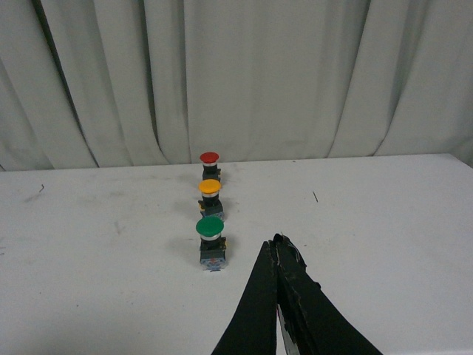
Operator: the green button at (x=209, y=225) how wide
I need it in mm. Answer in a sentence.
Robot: I'd put it at 37 mm.
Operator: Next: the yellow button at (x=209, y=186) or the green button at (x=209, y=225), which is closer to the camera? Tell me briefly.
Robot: Going with the green button.
